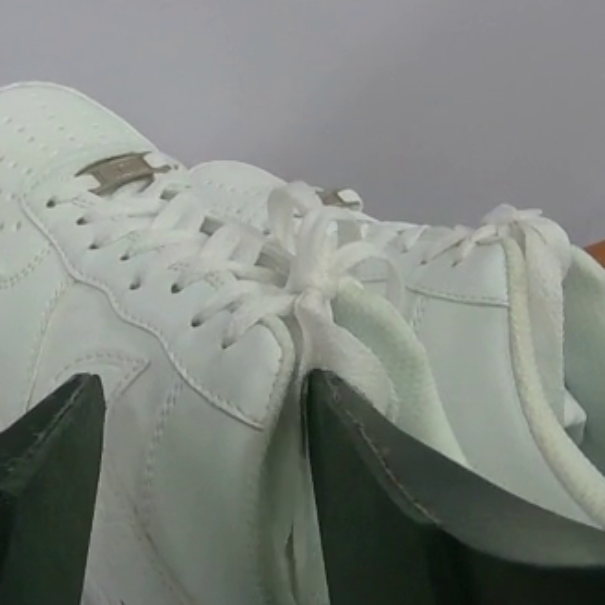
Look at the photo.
Would you need to slide right to line up with the white sneaker near (71, 251)? -> no
How much approach distance remains between the fingertips and the white sneaker near (71, 251), in centimeters? -> Looks like 6.0 centimetres.
How much reach is still needed along the approach axis to get level with the small metal tag near (117, 172), in centimeters? -> The small metal tag near (117, 172) is 9.2 centimetres ahead.
Tell me the sideways distance I'd have to cover to line up with the small metal tag near (117, 172). I need it in centimeters. -> For the small metal tag near (117, 172): 2.7 centimetres to the left.
